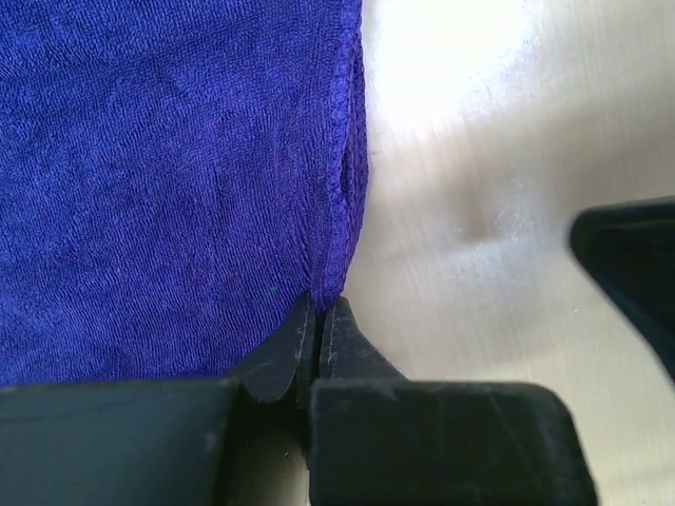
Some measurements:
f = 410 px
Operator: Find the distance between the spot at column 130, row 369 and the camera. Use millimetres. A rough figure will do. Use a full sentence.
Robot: The spot at column 130, row 369 appears at a camera distance of 153 millimeters.
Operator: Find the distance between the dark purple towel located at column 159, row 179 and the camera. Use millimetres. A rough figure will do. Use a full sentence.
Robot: The dark purple towel located at column 159, row 179 appears at a camera distance of 136 millimeters.
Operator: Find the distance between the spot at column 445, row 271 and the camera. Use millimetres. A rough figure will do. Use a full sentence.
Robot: The spot at column 445, row 271 appears at a camera distance of 150 millimeters.
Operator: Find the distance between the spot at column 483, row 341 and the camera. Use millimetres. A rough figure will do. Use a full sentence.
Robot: The spot at column 483, row 341 appears at a camera distance of 158 millimeters.
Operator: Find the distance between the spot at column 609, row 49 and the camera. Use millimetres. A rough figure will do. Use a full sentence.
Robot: The spot at column 609, row 49 appears at a camera distance of 126 millimeters.
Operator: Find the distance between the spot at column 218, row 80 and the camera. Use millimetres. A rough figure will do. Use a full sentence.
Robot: The spot at column 218, row 80 appears at a camera distance of 127 millimeters.
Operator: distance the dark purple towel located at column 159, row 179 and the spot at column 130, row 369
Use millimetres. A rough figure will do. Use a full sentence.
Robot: The real-world distance between the dark purple towel located at column 159, row 179 and the spot at column 130, row 369 is approximately 72 millimeters.
